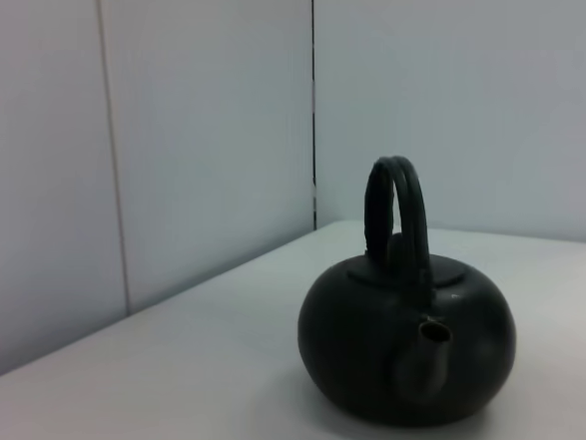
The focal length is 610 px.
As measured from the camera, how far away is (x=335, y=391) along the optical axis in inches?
13.99

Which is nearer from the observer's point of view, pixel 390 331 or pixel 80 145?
pixel 390 331

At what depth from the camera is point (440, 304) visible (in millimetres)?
333

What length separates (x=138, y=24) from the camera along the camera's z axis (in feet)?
1.829

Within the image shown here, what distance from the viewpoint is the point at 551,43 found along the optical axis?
734mm

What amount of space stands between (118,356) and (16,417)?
97 mm

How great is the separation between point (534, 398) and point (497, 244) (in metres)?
0.390

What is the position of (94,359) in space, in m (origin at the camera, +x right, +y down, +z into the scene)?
(-0.153, 0.108, 0.467)

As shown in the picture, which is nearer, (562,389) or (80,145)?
(562,389)

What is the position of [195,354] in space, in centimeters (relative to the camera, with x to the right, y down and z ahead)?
(-7.6, 10.5, 47.1)

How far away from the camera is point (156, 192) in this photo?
0.597 meters

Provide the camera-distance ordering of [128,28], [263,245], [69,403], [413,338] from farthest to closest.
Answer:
[263,245]
[128,28]
[69,403]
[413,338]

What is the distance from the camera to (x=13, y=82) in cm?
45.3

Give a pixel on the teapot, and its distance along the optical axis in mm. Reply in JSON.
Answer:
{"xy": [409, 347], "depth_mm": 316}

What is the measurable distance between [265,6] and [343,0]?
0.459 ft

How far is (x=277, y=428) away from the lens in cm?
36.6

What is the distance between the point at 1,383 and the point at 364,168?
57.2 cm

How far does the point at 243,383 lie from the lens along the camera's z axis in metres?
0.423
